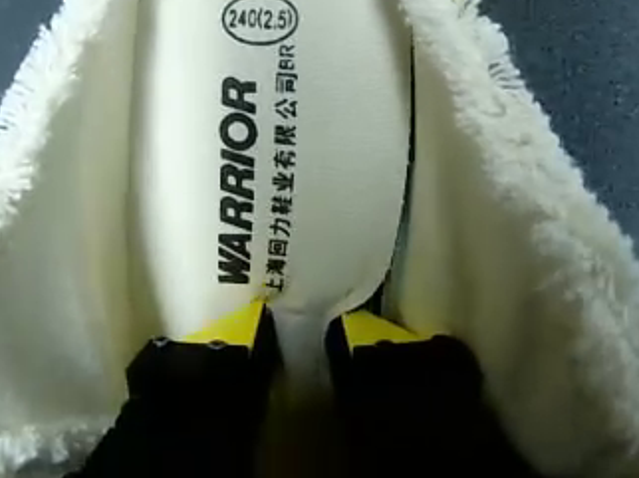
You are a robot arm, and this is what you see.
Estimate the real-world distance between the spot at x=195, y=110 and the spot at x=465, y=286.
~6.1 cm
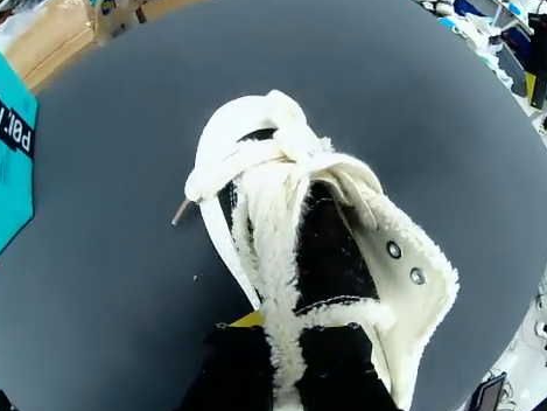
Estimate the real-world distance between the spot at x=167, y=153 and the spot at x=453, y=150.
~31.1 cm
